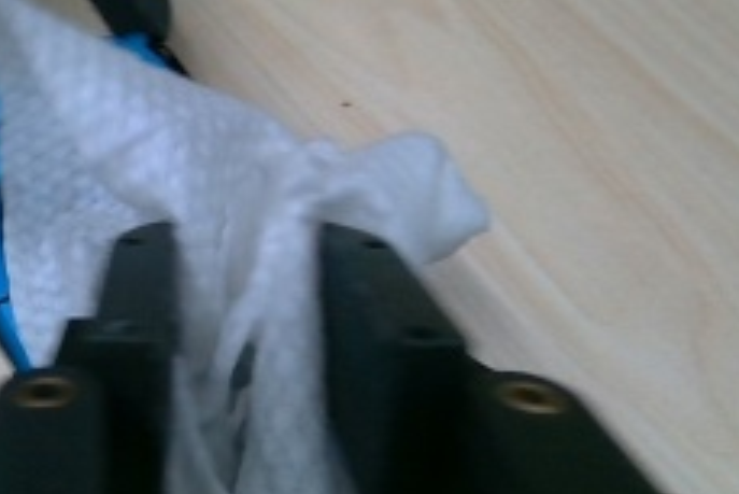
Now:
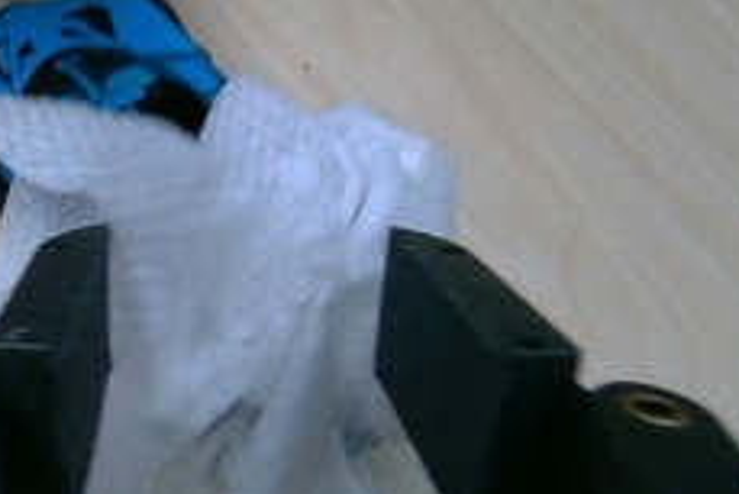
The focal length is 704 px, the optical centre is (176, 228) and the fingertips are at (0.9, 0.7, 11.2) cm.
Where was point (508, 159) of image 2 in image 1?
[607, 205]
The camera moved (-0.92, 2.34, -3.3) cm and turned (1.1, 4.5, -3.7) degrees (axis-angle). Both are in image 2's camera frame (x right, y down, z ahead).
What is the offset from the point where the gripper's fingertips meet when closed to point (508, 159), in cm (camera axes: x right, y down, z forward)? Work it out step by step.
Match in image 1: (607, 205)
Lens distortion: small
With the camera's turn undone = (607, 205) rotated by (-1.1, -4.5, 3.7) degrees = (534, 244)
Parallax in y = 244 - 159 = 85 px
Pixels from centre = 244 - 228 = 16 px
Depth = (focal length × move down - pixels from centre × move ahead) / parallax = (704 × 2.34 - 16 × (-3.3)) / 85 = (1647.36 - (-52.8)) / 85 = 1700.16 / 85 = 20.0 cm
Right of the camera = (x - centre x) × depth / focal length = (508 - 176) × 20.0 / 704 = 9.4 cm
Down from the camera = (y - centre y) × depth / focal length = (159 - 228) × 20.0 / 704 = -2.0 cm
From the fingertips = (right, down, depth) - fingertips = (9.4, -2.0, 20.0) - (0.9, 0.7, 11.2) = (8.5, -2.7, 8.8) cm
If I closed now, would that point be between the fingertips? no
